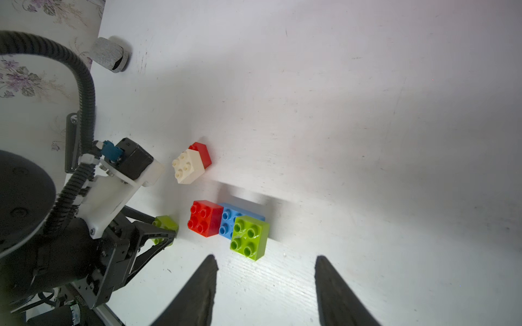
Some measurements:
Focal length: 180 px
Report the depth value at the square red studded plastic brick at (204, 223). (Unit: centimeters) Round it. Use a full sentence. The square red studded plastic brick at (204, 223) appears at a camera distance of 20 cm.
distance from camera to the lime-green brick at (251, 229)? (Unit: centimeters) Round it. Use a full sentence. Relative to the camera, the lime-green brick at (251, 229) sits at a depth of 18 cm.
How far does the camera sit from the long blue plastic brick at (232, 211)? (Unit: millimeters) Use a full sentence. Along the camera's viewing axis, the long blue plastic brick at (232, 211) is 214 mm out.
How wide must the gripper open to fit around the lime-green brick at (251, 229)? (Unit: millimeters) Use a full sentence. Edge to edge, the lime-green brick at (251, 229) spans 35 mm.
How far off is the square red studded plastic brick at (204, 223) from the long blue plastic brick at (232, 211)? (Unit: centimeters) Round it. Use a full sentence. A string stretched from the long blue plastic brick at (232, 211) to the square red studded plastic brick at (204, 223) would measure 3 cm.
